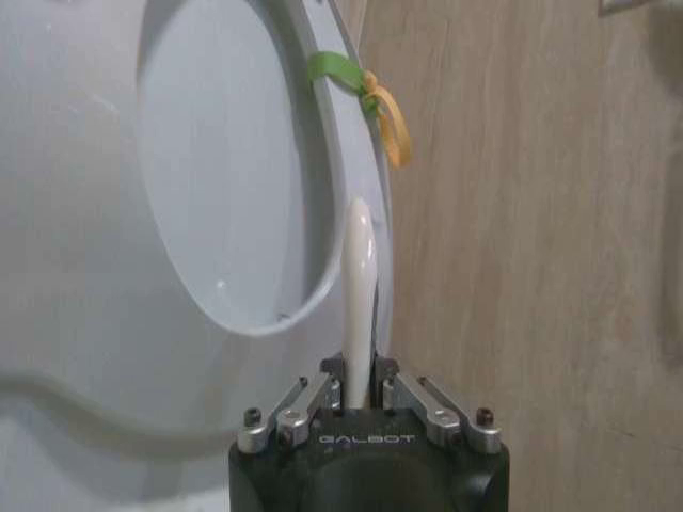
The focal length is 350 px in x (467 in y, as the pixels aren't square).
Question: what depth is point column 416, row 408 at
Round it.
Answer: 6 inches.

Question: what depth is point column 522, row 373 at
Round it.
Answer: 24 inches.

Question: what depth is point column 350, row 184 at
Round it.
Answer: 15 inches.

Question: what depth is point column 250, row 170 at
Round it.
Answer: 14 inches.

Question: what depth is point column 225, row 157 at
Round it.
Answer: 13 inches.

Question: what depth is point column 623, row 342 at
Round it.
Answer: 21 inches.

